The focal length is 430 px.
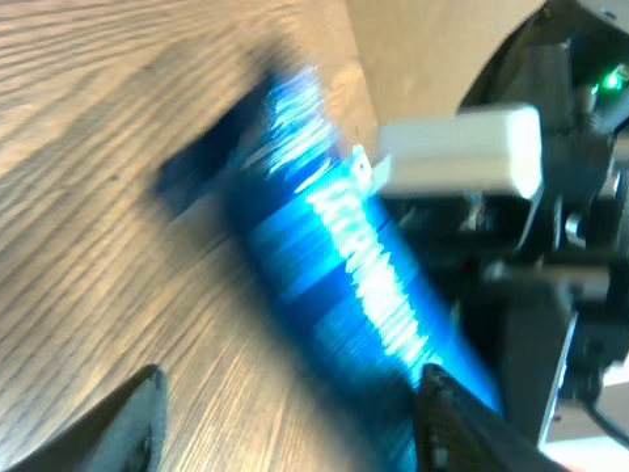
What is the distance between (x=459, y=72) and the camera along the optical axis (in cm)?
78.6

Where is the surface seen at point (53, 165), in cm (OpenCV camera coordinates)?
(-12.3, -3.3, 19.1)

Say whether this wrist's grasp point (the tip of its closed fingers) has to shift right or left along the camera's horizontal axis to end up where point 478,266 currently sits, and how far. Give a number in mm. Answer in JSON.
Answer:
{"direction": "right", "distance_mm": 65}

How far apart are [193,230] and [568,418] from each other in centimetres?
38.8

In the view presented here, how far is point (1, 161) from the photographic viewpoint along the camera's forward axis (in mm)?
169

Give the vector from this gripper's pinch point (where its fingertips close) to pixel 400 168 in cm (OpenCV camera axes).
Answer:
(3.1, -5.2, 2.3)

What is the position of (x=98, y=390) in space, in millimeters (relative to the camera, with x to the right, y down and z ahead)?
(-104, 74, 197)

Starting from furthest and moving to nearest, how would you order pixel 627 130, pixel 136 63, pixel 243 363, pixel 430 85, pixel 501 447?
pixel 430 85
pixel 243 363
pixel 136 63
pixel 627 130
pixel 501 447

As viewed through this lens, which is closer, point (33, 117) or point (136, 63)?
point (33, 117)

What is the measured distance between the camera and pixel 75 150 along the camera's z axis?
0.667ft

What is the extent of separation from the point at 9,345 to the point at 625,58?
0.266 meters

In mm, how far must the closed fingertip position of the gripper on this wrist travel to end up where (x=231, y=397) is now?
220

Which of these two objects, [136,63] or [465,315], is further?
[136,63]

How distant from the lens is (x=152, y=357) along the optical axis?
232mm

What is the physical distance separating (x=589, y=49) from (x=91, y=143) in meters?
0.226

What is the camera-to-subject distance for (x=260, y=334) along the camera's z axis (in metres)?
0.343

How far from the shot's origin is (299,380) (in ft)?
1.295

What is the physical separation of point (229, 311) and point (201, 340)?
0.039 m

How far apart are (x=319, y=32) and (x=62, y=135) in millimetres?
488

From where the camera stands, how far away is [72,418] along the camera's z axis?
0.182 meters

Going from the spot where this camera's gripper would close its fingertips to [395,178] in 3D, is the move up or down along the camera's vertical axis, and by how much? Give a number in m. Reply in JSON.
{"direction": "up", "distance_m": 0.049}

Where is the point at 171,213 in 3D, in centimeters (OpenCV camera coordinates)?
(-9.1, -1.4, 26.3)

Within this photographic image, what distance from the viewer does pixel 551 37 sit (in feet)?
0.566

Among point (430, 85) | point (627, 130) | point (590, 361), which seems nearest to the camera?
point (590, 361)

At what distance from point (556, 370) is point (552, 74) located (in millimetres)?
110

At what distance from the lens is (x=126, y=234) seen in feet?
0.744

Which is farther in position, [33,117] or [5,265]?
[33,117]
